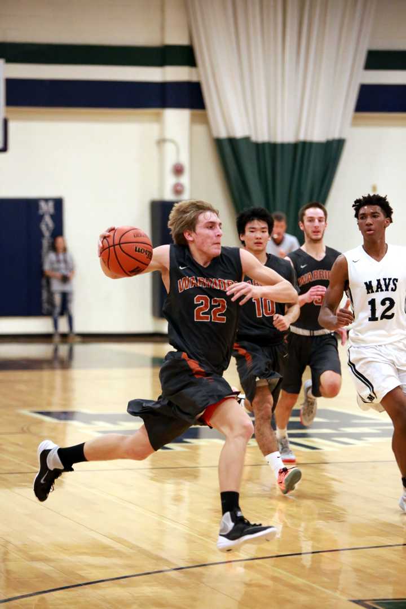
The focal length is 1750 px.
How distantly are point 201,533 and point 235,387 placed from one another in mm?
10124

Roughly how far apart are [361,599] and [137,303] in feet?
78.7

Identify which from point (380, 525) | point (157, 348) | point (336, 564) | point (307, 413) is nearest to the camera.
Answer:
point (336, 564)

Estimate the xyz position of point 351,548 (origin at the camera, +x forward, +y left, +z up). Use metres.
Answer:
(8.24, -0.70, -1.15)

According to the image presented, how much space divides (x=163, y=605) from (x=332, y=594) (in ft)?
2.30

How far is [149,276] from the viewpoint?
30.6 metres

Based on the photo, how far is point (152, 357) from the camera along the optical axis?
2509cm

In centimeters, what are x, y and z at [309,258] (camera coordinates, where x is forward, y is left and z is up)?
(1286, -78, 34)

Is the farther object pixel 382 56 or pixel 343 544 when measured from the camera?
pixel 382 56

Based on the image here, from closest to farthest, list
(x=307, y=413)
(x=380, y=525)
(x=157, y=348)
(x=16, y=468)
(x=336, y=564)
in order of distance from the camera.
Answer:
1. (x=336, y=564)
2. (x=380, y=525)
3. (x=16, y=468)
4. (x=307, y=413)
5. (x=157, y=348)

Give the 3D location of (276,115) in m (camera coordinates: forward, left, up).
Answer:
(30.06, -1.26, 3.23)

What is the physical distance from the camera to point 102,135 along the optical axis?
30117 mm

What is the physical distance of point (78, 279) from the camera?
3043 centimetres

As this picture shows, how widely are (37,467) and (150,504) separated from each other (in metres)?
2.01

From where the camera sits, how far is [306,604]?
6699 millimetres

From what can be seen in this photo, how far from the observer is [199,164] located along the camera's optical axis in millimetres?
30706

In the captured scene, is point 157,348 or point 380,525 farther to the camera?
point 157,348

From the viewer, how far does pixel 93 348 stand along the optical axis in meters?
27.5

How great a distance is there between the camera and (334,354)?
12.5 m

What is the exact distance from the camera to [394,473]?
1164 centimetres

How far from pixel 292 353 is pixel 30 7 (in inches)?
700

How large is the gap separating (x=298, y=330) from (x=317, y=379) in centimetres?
53

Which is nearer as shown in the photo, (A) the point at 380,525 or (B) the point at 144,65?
(A) the point at 380,525
